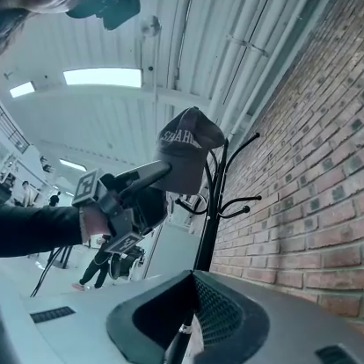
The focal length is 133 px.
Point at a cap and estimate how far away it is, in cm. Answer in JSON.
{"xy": [186, 147], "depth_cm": 25.2}
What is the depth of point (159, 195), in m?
0.257
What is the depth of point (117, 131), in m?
2.259
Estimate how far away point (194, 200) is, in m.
3.230
